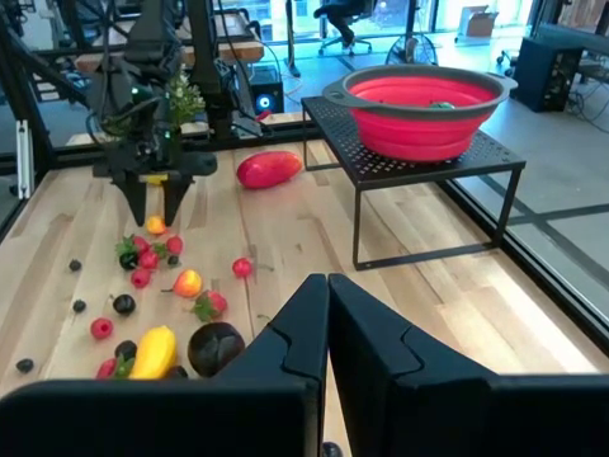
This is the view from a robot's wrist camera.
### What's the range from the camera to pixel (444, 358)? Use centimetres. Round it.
6 centimetres

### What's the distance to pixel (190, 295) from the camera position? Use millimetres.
512 millimetres

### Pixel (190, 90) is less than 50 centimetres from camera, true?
no

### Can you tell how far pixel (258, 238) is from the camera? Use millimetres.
617 millimetres

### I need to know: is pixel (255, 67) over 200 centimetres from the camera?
yes

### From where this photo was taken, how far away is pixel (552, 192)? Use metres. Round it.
2.24 metres

